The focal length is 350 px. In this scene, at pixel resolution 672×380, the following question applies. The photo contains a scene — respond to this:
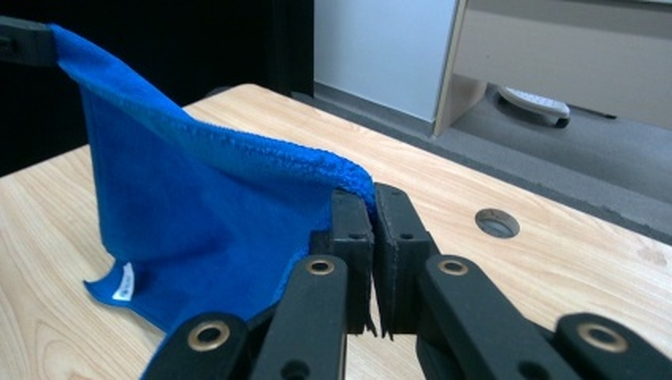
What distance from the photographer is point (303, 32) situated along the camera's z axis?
1.494m

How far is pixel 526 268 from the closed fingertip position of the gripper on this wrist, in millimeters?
314

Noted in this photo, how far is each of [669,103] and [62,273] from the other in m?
1.582

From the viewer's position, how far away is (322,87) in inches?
76.01

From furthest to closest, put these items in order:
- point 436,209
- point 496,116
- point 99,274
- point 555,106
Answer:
point 496,116, point 555,106, point 436,209, point 99,274

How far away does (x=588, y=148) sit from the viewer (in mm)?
1573

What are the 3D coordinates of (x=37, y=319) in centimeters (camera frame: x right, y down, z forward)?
(-26.8, 11.7, 30.7)

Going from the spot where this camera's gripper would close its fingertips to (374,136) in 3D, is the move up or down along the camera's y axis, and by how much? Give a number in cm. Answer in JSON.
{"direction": "up", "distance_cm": 9.1}

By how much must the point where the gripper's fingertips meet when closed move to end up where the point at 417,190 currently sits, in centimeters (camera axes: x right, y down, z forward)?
(9.8, -0.5, 33.6)

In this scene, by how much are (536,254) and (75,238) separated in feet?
1.664

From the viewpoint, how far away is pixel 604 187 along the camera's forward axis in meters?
1.359

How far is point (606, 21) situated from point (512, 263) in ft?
3.866

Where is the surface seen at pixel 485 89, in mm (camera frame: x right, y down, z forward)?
(893, -595, 2037)

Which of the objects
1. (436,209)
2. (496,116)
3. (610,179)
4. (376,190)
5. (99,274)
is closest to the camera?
(376,190)

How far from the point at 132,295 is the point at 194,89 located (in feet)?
3.982

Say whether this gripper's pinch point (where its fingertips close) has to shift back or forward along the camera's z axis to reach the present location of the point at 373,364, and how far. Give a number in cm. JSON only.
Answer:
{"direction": "forward", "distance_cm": 16.5}

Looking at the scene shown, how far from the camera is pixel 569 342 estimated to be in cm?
5.2

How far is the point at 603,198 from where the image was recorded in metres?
1.312

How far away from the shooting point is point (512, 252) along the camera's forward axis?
0.368 m

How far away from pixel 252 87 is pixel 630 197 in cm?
146.2

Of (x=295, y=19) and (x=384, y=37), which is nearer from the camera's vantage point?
(x=295, y=19)

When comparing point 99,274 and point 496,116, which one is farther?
point 496,116

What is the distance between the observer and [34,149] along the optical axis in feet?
3.292

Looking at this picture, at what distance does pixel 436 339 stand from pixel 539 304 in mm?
316

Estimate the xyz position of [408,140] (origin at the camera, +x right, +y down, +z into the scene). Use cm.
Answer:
(34.3, -23.3, 162.5)

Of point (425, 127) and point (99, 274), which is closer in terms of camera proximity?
point (99, 274)

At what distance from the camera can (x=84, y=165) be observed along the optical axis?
489 millimetres
